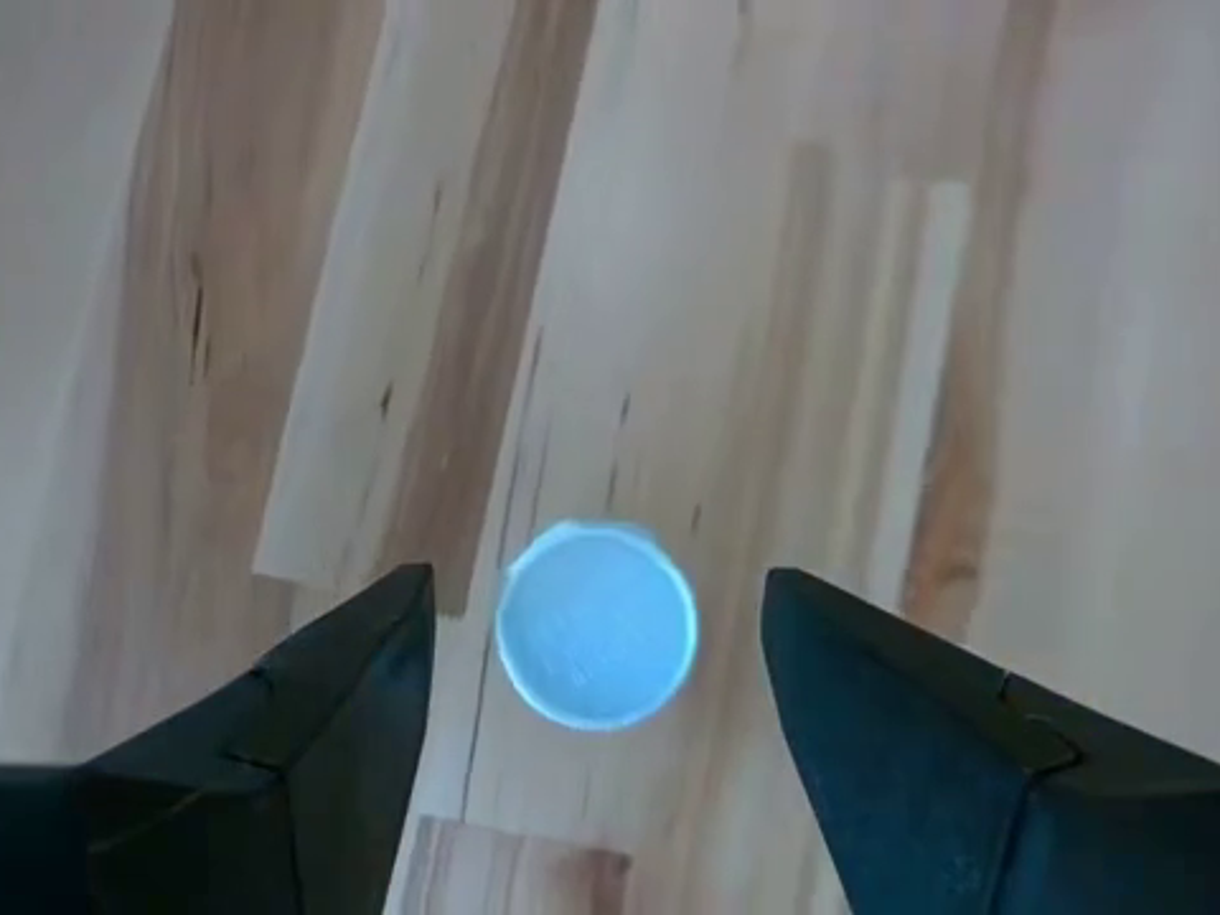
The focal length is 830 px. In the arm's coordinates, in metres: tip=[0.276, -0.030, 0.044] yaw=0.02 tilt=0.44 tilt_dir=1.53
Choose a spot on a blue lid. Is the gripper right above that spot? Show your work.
Blue lid: at (596, 623)
Going straight down, the gripper lands at: (615, 607)
Gap right in the picture ~ -0.003 m
Gap up in the picture ~ -0.002 m
Picture right, in the arm's axes = (cos(yaw), sin(yaw)) = (cos(0.02), sin(0.02)) = (1.000, 0.020)
Picture up, in the arm's axes = (-sin(yaw), cos(yaw)) = (-0.020, 1.000)
Move = gap right * picture right + gap up * picture up = -0.003 * (1.000, 0.020) + (-0.002) * (-0.020, 1.000) = (-0.003, -0.002) m
Goal = tip + move = (0.276, -0.030) + (-0.003, -0.002) = (0.273, -0.032) m
Distance to move = sqrt((-0.003)**2 + (-0.002)**2) = 0.004 m
Lined up (within 0.02 m)? 0.004 < 0.02, so yes
